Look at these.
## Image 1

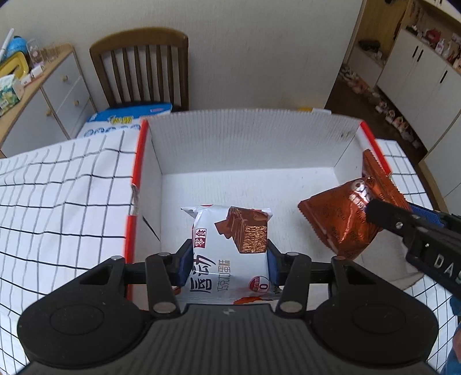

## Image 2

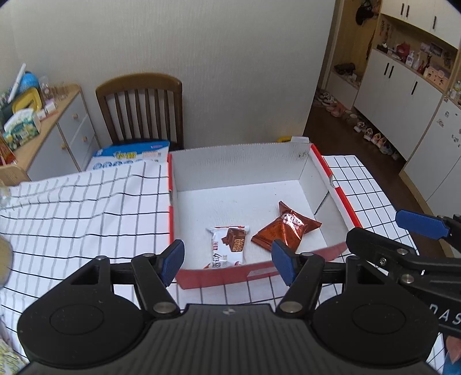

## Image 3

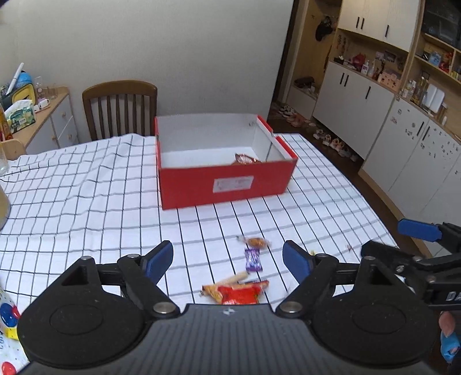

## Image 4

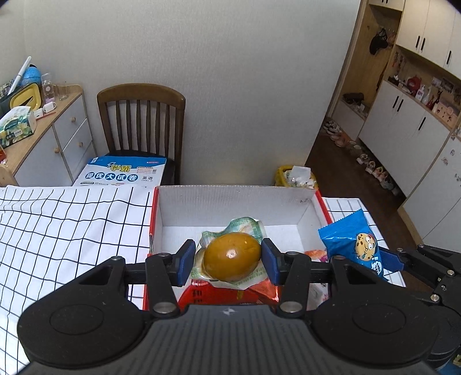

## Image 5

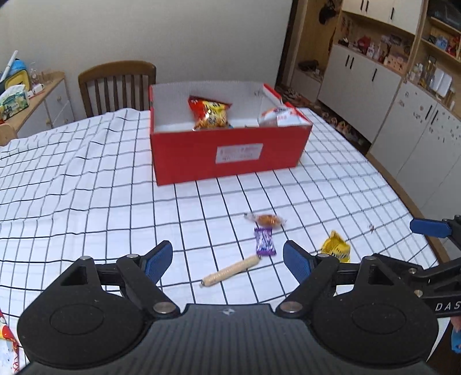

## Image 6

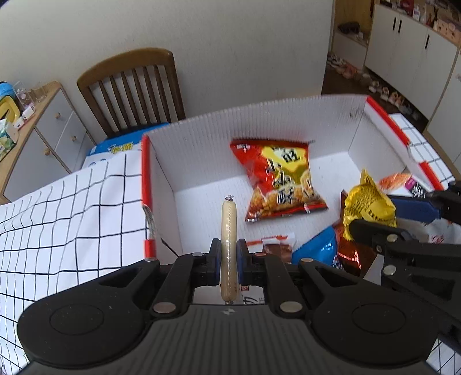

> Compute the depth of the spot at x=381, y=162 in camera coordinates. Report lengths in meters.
0.224 meters
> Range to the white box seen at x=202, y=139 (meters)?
0.224 meters
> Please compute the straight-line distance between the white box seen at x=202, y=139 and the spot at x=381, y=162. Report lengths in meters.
0.226 meters
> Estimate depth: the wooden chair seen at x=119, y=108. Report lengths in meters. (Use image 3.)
1.044 meters
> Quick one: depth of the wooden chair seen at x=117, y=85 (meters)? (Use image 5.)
0.942 meters
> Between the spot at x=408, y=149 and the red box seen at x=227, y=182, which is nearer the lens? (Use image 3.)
The red box seen at x=227, y=182
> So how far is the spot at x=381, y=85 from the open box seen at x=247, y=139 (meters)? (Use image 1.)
2.418 meters
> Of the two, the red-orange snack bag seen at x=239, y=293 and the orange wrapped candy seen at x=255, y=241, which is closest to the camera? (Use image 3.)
The red-orange snack bag
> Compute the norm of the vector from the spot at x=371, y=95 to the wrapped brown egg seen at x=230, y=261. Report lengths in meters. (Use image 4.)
3.019 meters
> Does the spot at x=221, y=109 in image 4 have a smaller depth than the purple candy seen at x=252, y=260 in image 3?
No
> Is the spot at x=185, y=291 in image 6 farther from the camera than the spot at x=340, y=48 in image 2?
No
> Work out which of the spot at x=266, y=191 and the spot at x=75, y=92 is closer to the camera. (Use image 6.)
The spot at x=266, y=191
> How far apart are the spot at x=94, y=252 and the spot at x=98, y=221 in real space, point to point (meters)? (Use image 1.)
0.044 meters
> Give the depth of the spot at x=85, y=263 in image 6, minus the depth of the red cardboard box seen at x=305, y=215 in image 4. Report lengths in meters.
-0.160 meters
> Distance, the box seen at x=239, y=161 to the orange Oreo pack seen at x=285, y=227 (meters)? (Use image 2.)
0.149 meters
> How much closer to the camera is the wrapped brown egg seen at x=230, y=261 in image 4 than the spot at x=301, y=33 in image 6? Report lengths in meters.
0.628 meters
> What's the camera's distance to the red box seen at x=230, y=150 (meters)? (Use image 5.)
0.340 meters
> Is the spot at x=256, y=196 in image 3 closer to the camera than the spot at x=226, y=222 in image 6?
No
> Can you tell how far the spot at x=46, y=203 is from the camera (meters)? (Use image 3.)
0.367 meters
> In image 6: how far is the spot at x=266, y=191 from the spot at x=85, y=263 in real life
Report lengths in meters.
0.253 meters
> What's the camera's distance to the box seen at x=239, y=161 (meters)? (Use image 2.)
0.402 meters
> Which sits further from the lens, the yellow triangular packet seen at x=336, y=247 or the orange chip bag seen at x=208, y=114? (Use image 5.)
The orange chip bag
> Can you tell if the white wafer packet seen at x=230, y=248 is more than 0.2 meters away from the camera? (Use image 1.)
No
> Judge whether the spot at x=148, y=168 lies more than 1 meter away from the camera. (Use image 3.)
No
